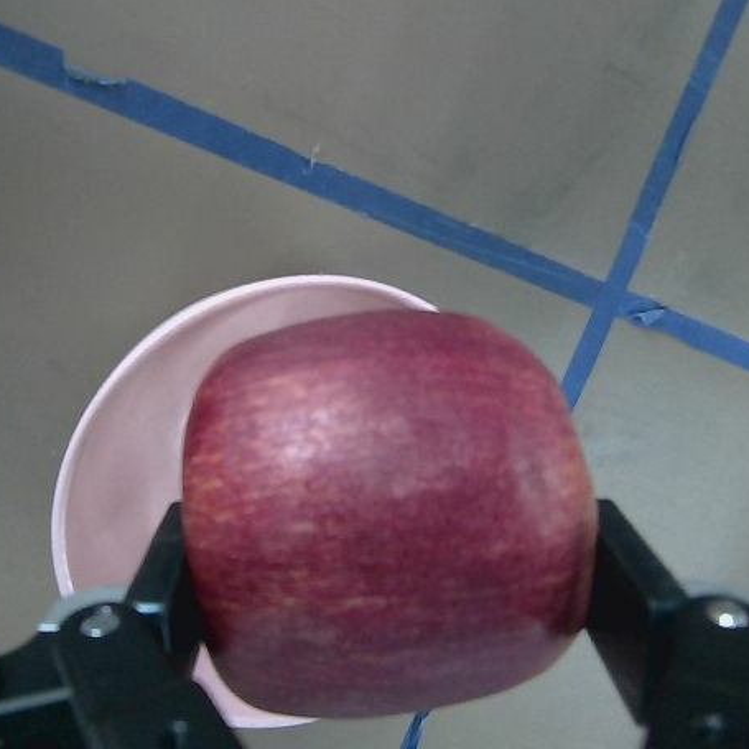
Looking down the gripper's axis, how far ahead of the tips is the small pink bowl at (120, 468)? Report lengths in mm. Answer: 47
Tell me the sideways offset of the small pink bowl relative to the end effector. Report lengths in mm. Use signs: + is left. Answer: 70
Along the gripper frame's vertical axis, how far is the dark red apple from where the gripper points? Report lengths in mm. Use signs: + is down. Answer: -21
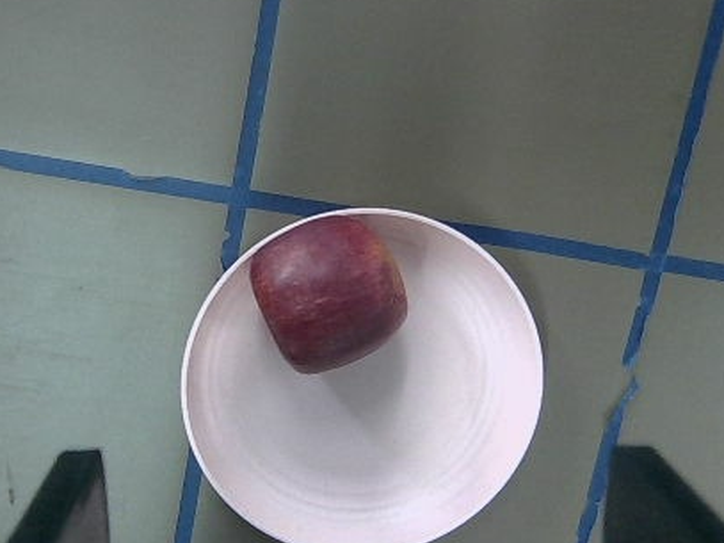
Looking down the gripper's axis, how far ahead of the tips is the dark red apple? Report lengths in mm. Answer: 230
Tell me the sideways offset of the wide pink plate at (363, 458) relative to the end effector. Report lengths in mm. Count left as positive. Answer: -22
